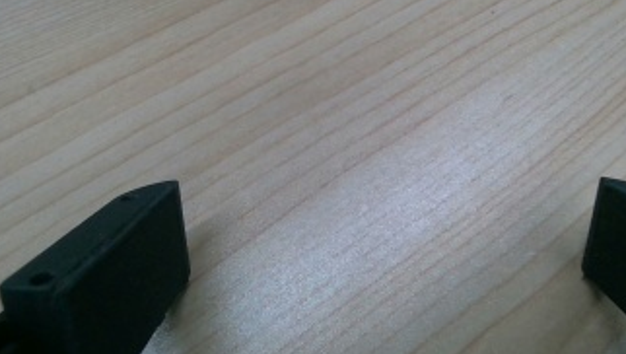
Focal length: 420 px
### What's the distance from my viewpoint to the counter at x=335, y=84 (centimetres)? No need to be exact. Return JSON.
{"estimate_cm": 14}

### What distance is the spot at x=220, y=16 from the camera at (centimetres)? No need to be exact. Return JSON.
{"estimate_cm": 15}

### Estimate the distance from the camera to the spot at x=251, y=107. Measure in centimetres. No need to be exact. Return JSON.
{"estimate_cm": 13}

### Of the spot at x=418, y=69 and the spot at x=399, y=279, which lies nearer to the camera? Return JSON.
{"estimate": "spot at x=399, y=279"}

